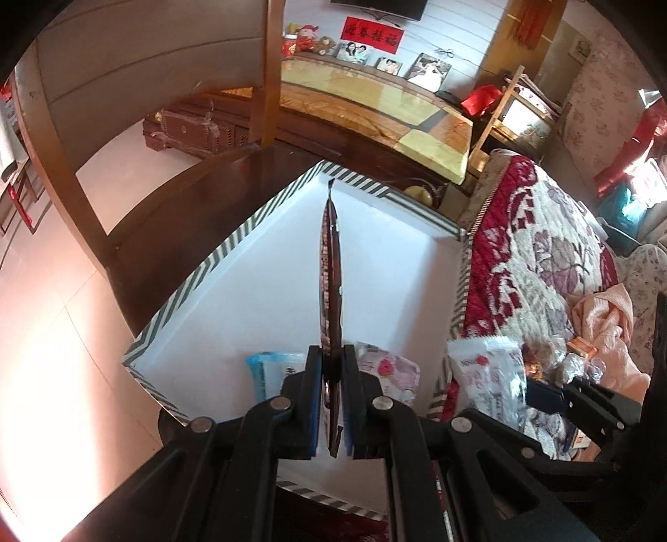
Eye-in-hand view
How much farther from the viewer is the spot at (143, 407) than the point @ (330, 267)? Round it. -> 14 in.
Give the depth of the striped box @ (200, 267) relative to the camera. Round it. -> 8 in.
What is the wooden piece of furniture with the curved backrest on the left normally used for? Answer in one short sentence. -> It is a chair, normally used for sitting on.
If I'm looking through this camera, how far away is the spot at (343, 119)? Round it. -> 19 in.
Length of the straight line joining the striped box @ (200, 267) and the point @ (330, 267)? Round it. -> 6 in.
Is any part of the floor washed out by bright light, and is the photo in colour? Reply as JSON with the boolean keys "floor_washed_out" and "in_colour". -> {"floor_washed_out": true, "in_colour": true}
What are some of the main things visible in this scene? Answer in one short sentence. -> There is a wooden chair, an open box with a striped rim, several small packets, a patterned quilt, a wooden table and some framed photos.
